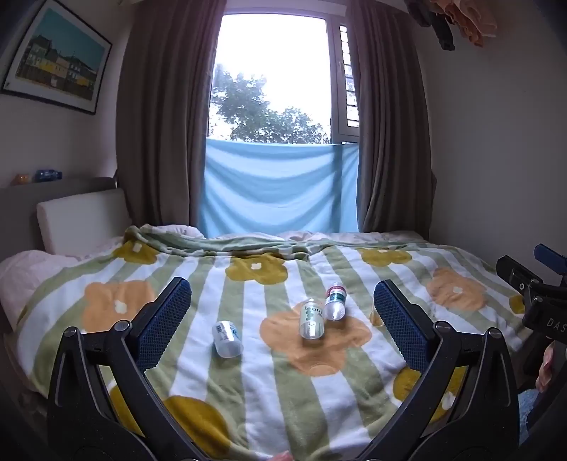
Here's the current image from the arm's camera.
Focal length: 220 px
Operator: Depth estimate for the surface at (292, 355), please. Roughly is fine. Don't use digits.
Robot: forty-two centimetres
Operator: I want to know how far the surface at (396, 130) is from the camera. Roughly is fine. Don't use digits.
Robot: one hundred twenty-three centimetres
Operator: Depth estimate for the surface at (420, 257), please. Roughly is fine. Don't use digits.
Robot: eighty centimetres
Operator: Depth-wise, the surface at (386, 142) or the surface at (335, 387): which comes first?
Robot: the surface at (335, 387)
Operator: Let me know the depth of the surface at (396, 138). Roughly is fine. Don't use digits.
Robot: one hundred twenty-four centimetres
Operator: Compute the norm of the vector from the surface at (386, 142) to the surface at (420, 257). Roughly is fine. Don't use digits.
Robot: seventy-eight centimetres
